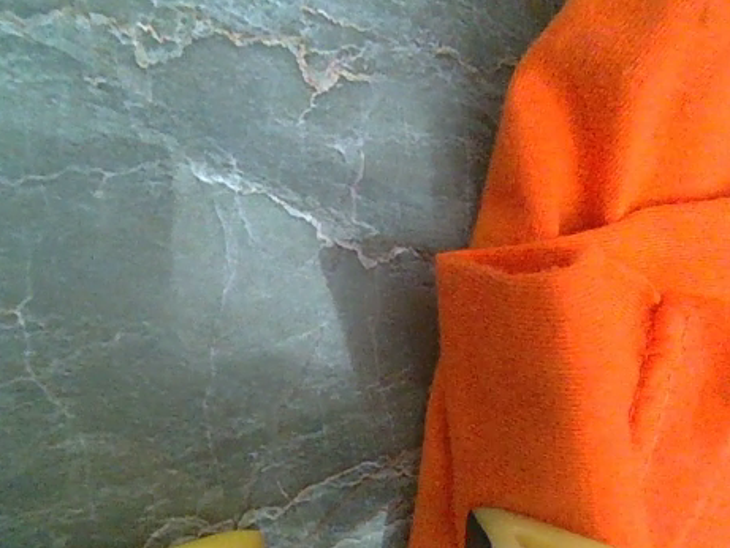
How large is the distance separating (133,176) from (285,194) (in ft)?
0.068

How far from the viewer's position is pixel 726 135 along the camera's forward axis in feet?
0.364

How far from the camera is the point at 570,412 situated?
0.279 feet

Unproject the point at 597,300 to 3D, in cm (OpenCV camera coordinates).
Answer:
(3.3, 0.4, 8.8)

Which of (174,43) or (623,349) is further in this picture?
(623,349)

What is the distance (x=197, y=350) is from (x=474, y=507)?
47mm

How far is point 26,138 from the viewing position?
7.5cm

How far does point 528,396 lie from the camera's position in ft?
0.284

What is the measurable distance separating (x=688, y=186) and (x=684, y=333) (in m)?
0.026

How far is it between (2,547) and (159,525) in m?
0.019

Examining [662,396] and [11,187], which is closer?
[11,187]

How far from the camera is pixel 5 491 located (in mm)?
76

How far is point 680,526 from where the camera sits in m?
0.119

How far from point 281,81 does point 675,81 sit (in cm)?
6.1

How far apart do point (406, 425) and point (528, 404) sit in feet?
0.075

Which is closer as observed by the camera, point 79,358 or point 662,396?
point 79,358

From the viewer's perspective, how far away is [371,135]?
0.310 feet

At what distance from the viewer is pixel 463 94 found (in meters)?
0.101

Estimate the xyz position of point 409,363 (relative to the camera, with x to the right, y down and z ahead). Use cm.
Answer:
(0.7, 1.5, 10.1)

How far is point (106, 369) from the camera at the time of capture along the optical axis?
81mm

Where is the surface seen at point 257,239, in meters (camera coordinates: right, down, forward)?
(-0.015, -0.005, 0.088)
